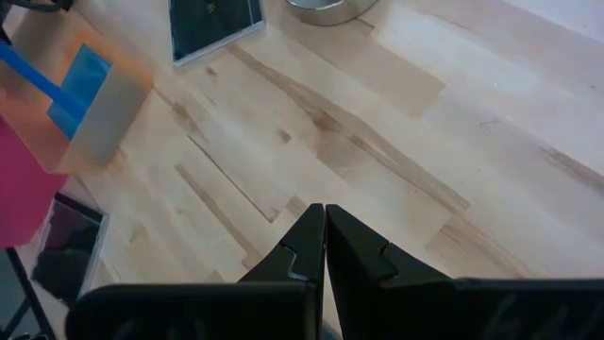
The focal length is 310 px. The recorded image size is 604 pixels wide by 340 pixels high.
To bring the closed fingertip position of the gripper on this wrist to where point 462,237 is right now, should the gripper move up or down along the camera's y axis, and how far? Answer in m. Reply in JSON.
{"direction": "down", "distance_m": 0.041}

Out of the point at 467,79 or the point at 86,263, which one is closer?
the point at 467,79

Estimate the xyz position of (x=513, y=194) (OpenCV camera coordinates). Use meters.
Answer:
(0.178, 0.021, 0.253)

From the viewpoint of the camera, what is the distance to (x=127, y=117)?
1.427 ft

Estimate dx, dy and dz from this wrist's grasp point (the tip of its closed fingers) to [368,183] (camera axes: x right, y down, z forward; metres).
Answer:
(0.056, -0.004, 0.192)

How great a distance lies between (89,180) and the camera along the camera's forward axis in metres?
0.466

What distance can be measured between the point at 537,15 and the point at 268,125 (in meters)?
0.272

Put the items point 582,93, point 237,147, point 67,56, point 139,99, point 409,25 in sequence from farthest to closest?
point 67,56 → point 139,99 → point 237,147 → point 409,25 → point 582,93

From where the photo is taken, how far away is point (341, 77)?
32.7 cm

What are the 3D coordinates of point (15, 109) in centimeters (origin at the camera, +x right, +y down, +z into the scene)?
(-46.3, -9.6, 49.3)

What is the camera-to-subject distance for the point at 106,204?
1.455 feet

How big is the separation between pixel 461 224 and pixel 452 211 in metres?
0.013

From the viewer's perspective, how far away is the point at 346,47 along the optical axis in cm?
32.9

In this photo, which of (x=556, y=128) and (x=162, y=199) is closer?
(x=556, y=128)

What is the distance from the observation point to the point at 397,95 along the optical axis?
30.2 cm

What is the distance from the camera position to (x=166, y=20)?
44.6cm

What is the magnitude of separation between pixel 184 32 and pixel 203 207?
0.810 ft

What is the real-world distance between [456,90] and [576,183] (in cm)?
12.0

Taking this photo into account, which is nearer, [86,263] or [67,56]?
[86,263]

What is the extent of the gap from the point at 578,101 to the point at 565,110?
1.1 cm

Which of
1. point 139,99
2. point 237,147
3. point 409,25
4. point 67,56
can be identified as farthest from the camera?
point 67,56

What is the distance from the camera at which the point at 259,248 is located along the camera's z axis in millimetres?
338

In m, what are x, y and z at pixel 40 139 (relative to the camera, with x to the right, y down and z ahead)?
(-0.382, -0.043, 0.444)

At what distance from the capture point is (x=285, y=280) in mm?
58

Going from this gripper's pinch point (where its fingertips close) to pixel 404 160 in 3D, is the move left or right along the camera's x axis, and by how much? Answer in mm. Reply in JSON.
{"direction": "right", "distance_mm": 88}

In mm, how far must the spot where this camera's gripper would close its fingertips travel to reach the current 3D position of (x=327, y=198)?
208

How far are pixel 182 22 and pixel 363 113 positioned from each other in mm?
301
